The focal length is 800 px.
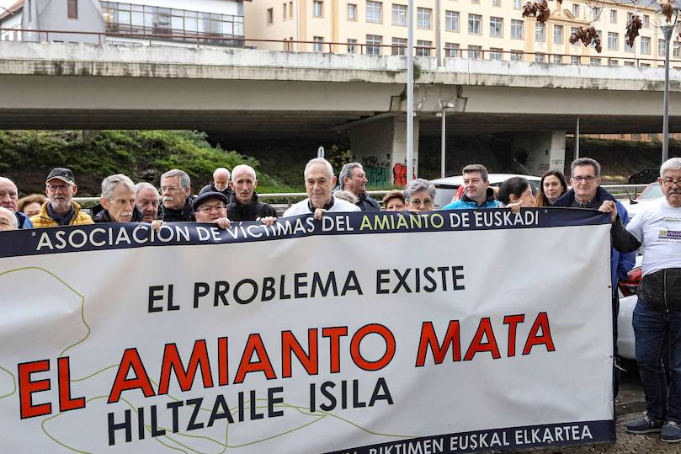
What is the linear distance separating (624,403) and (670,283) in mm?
1413

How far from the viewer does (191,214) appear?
6.48 metres

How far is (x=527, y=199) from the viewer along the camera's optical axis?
20.7 ft

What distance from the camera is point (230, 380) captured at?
4.09 meters

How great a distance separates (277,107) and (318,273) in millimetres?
26549

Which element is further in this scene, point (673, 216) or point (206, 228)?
point (673, 216)

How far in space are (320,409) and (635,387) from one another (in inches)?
141

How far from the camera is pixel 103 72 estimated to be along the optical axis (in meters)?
26.1

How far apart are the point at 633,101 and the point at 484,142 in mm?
13195

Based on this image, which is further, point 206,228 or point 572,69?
point 572,69

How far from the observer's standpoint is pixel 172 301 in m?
3.97

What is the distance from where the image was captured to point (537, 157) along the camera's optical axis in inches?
1830

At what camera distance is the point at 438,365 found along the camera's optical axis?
4.69m

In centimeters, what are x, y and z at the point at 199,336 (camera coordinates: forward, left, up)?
(403, 72, -56)

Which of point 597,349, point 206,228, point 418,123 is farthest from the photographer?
point 418,123

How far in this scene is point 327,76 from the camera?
30.0 meters

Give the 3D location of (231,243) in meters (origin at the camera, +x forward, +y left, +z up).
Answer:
(4.17, 0.57, -0.08)

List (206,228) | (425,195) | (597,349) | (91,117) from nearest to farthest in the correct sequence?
(206,228)
(597,349)
(425,195)
(91,117)

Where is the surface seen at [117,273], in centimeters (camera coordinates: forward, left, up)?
(385, 109, -23)

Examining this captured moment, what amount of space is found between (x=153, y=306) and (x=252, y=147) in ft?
128

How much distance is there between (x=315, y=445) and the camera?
170 inches

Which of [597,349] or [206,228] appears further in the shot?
[597,349]

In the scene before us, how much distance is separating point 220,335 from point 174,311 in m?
0.28
